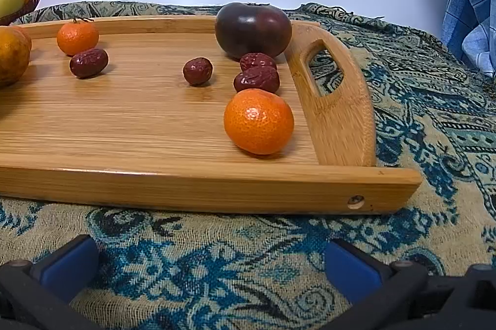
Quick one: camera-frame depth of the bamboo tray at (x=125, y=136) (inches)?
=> 8.3 inches
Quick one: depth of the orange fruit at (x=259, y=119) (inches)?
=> 7.2 inches
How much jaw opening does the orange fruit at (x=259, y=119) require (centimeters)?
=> 3.7 centimeters
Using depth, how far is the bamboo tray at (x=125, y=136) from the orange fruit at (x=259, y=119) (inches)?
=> 3.2 inches
